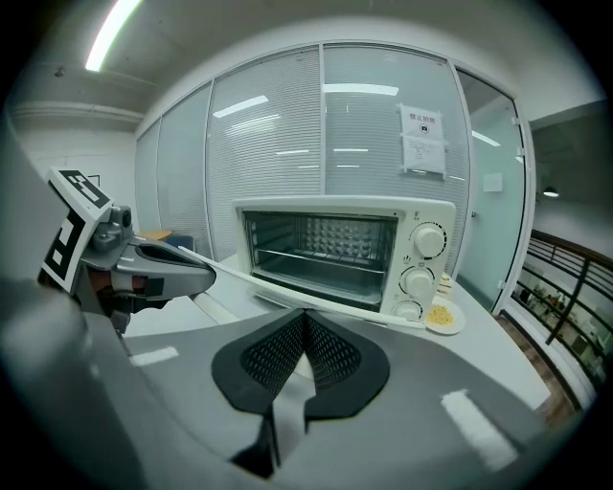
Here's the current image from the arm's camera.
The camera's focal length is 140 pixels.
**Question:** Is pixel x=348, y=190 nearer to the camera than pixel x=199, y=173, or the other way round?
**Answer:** pixel x=348, y=190

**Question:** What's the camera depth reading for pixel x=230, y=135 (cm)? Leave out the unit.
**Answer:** 95.6

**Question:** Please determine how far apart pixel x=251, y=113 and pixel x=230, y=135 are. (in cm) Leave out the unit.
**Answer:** 25.0

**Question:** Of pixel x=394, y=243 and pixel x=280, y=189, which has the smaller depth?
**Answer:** pixel x=394, y=243

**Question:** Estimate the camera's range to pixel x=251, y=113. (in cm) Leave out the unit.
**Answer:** 87.3

